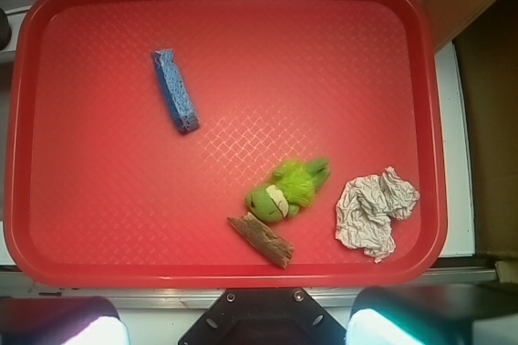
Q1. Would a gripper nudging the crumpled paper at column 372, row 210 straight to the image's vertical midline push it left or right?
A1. left

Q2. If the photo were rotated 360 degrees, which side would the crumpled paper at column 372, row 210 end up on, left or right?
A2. right

